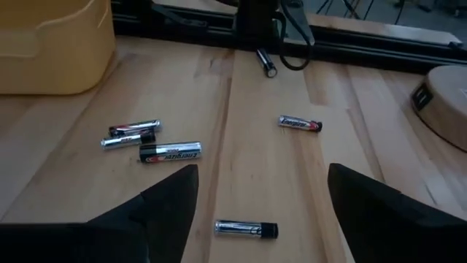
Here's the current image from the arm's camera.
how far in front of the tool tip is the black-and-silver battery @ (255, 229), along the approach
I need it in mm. Roughly 34 millimeters.
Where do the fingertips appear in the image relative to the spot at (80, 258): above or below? Above.
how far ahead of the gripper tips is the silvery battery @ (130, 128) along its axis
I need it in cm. Roughly 10.0 centimeters.
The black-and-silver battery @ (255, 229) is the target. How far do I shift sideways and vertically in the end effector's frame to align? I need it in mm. 3 millimeters to the right, then 64 millimeters down.
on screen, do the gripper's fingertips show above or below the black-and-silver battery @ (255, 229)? Above.
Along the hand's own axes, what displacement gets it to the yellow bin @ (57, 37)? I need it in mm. 153 millimeters to the left, then 60 millimeters up, then 107 millimeters forward.
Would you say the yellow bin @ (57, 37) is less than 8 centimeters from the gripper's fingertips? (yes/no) No.
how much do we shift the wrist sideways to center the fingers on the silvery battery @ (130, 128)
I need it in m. 0.103 meters to the left.
